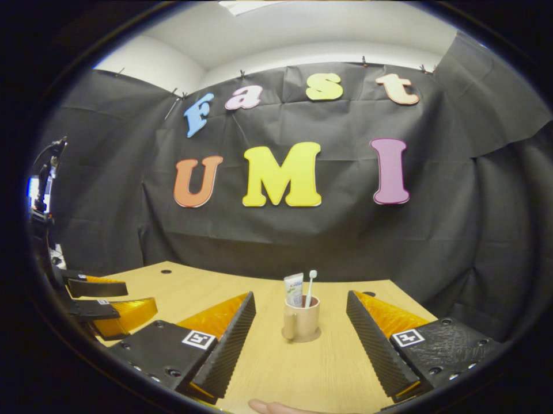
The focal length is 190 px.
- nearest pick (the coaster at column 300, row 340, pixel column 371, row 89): The coaster at column 300, row 340
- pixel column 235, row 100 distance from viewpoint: 0.995 m
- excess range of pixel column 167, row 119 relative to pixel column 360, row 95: 0.401 m
